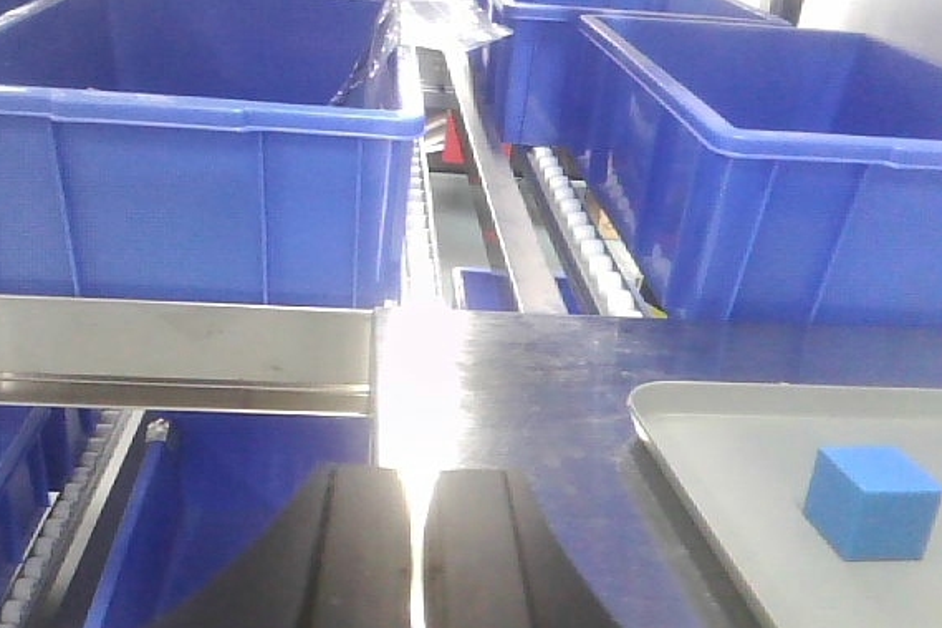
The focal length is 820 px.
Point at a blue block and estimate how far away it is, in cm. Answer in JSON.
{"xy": [873, 501], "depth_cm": 32.9}
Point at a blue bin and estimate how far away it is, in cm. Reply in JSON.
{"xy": [181, 161], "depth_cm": 54.1}
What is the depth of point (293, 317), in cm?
60.8
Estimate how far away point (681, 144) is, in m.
0.613
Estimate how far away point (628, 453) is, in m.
0.415
